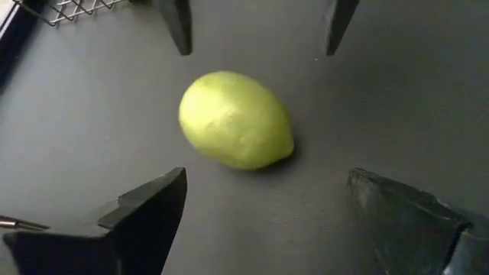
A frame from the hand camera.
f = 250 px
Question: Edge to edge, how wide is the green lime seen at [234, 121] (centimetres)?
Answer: 4.5 cm

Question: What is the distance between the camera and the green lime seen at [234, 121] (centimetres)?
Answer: 11.7 cm

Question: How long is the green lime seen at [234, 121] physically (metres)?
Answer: 0.064 m

